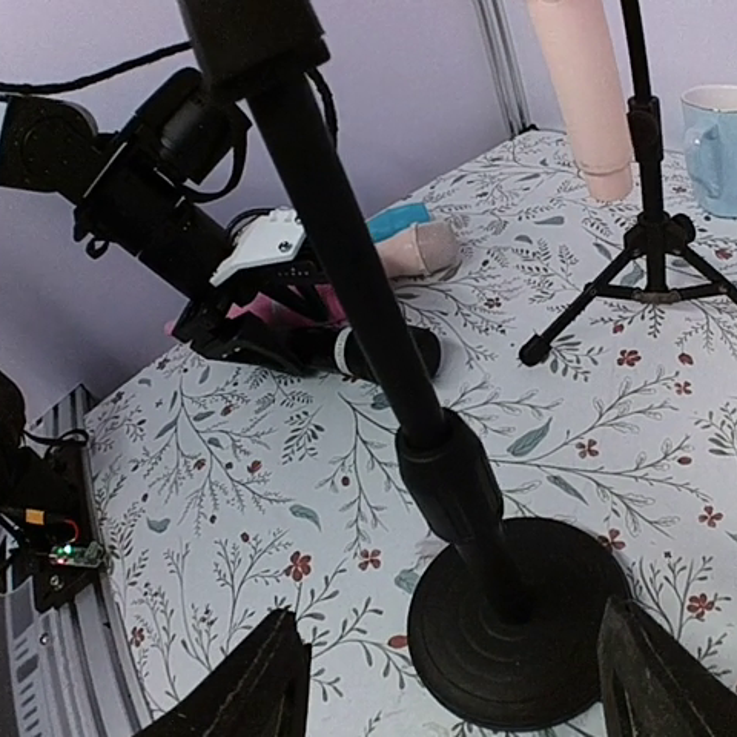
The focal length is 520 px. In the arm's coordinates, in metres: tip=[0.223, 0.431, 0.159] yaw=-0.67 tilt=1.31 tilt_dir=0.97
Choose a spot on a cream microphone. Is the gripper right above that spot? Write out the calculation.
Cream microphone: pixel (571, 26)
Spot straight below the gripper: (542, 734)
Offset right in the image ≈ 0.076 m
Offset up in the image ≈ 0.194 m
Image right, in the arm's axes = (cos(yaw), sin(yaw)) = (cos(-0.67), sin(-0.67)) = (0.784, -0.621)
Image up, in the arm's axes = (-sin(yaw), cos(yaw)) = (0.621, 0.784)
Move = offset right × image right + offset up × image up = 0.076 × (0.784, -0.621) + 0.194 × (0.621, 0.784) = (0.180, 0.105) m
Target = tip + move = (0.223, 0.431) + (0.180, 0.105) = (0.403, 0.536) m
Length of the move = √(0.180² + 0.105²) = 0.208 m
Lined up (within 0.02 m)? 0.208 ≥ 0.02, so no
